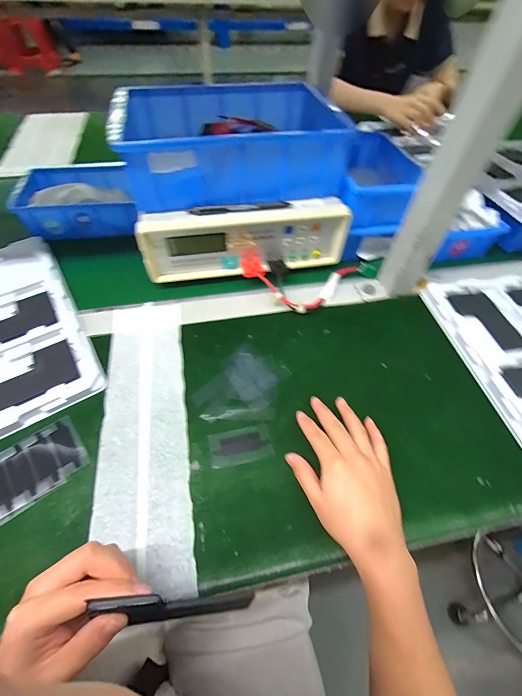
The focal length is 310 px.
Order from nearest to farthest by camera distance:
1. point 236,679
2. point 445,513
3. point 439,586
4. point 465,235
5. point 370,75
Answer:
point 445,513 → point 236,679 → point 465,235 → point 439,586 → point 370,75

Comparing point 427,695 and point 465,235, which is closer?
point 427,695

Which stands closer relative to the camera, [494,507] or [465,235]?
[494,507]

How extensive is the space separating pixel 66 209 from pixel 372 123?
764 mm

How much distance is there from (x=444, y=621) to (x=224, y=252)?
107.3 cm

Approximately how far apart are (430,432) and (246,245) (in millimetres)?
334

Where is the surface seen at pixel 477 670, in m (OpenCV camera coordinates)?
(0.559, 0.835, 0.823)

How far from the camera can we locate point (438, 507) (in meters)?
0.306

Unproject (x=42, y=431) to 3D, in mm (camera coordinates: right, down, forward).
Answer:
(-235, 90, 334)

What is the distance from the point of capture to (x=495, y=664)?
81.5cm

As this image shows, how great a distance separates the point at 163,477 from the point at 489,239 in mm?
582

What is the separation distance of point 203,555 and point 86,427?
0.587ft

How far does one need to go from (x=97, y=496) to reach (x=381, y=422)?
0.999ft

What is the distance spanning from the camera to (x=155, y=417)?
0.350 meters

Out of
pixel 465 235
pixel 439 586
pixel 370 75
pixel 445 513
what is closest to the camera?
pixel 445 513

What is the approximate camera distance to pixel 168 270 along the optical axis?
45.2cm

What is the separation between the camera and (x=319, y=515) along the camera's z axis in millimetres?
285

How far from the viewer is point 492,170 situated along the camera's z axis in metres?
0.572

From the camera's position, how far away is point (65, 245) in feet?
1.741

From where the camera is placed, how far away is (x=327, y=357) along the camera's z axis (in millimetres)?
410

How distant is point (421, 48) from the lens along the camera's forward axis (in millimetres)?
972

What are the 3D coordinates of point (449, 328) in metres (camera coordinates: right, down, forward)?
(0.257, -0.026, 0.431)

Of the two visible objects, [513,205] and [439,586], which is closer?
[513,205]
